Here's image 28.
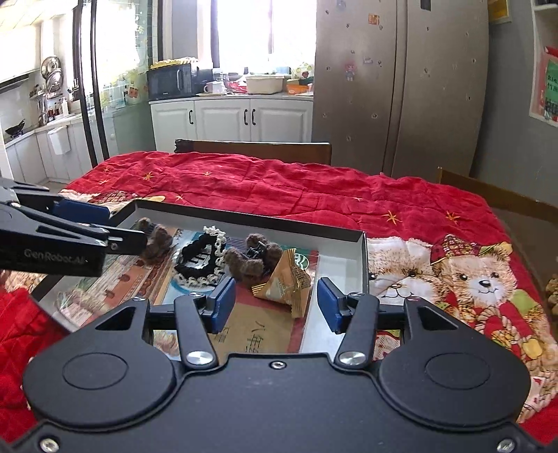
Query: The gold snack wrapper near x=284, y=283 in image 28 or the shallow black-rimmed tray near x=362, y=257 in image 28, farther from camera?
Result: shallow black-rimmed tray
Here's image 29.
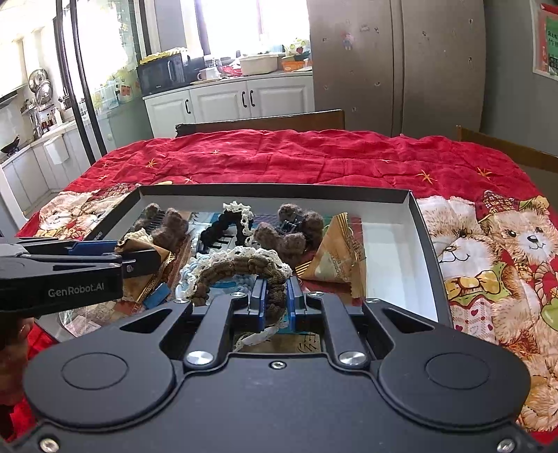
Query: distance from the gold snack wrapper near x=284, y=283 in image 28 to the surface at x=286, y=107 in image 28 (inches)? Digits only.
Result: 61.9
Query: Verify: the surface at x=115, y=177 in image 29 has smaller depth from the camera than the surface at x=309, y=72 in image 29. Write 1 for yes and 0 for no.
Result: 1
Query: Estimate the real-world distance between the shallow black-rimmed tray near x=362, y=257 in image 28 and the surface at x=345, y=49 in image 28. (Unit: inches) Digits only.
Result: 45.5
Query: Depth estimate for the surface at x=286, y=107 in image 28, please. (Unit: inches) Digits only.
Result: 62.3
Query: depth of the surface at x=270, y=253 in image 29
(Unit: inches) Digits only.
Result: 6.1
